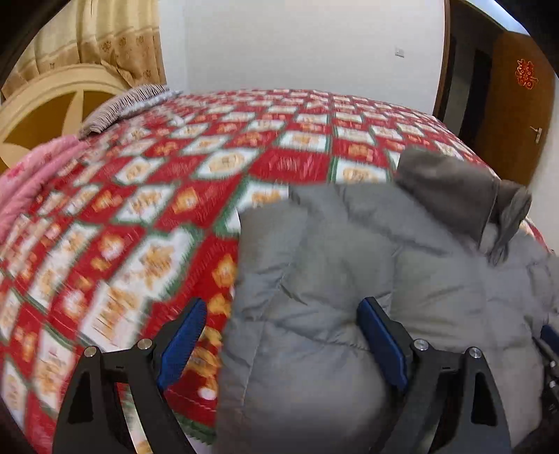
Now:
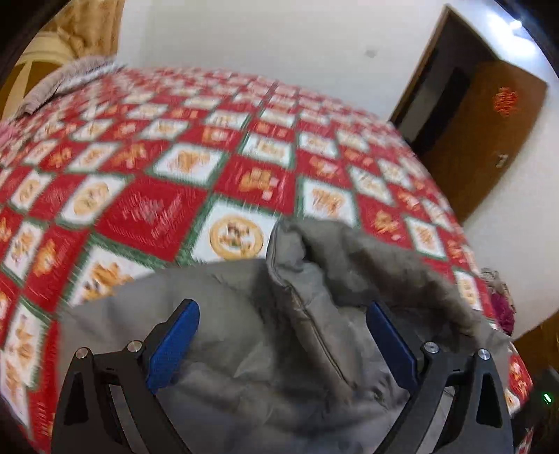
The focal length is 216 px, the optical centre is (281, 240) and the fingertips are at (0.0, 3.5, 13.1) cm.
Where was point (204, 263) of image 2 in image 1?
[350, 184]
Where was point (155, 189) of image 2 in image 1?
[289, 153]
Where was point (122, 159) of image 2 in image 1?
[243, 141]
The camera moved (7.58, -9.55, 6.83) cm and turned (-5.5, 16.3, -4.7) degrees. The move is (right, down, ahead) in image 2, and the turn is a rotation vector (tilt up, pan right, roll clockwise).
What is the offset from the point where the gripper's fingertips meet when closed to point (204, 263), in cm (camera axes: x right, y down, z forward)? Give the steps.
Match in image 1: (350, 184)
Lens distortion: small
With the camera's turn undone = (350, 184) rotated by (5.5, -16.3, 4.7) degrees = (292, 168)
Shift in y = 168 - 263 = -95 px
Pixels from centre = 168 - 240 = -72 px
Depth = (focal length * move down - pixels from centre * move ahead) / shift = (216 * (-9.55) - (-72) * 6.83) / (-95) = (-2062.8 - (-491.76)) / (-95) = -1571.04 / (-95) = 16.5 cm
Right of the camera ≈ -6.2 cm
Down from the camera ≈ 1.8 cm
From the fingertips = (right, down, depth) - fingertips = (-6.2, 1.8, 16.5) - (0.0, 3.5, 13.1) = (-6.2, -1.7, 3.4) cm
Between the fingers? no
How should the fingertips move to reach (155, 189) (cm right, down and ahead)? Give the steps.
Match in image 1: (289, 153)
Lens distortion: too large to triangulate
Depth ≈ 19.6 cm
Right of the camera ≈ -13.3 cm
Down from the camera ≈ -5.4 cm
From the fingertips = (right, down, depth) - fingertips = (-13.3, -5.4, 19.6) - (0.0, 3.5, 13.1) = (-13.3, -8.9, 6.5) cm
Between the fingers? no
